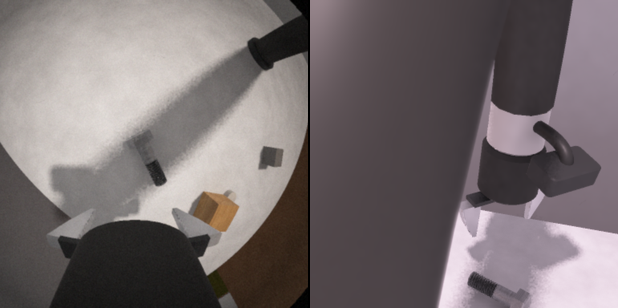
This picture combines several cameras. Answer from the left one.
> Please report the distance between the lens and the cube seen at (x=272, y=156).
21.9 centimetres
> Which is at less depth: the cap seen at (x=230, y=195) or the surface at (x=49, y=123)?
the surface at (x=49, y=123)
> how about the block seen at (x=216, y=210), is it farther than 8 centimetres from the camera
yes
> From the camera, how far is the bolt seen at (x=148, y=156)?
17.8 centimetres
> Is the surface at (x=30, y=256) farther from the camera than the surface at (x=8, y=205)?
no
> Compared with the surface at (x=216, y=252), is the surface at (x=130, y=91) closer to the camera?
yes
